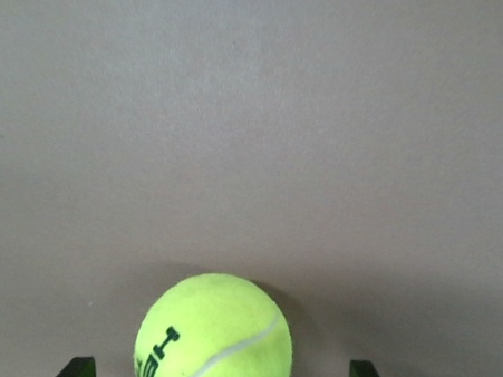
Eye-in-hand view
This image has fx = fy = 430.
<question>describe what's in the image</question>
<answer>A bright yellow-green tennis ball with dark lettering sits on a plain greyish-brown surface, partly cut off at the bottom edge, with dark gripper tips on either side.</answer>
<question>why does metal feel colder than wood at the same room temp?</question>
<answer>Metal conducts heat away from your skin faster than wood does.</answer>
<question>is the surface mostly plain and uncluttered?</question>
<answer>Yes, mostly bare</answer>
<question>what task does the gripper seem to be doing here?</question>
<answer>Probably picking up a ball</answer>
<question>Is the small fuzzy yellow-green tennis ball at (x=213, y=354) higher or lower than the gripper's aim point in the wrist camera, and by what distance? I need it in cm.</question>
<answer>1.1 centimetres up.</answer>
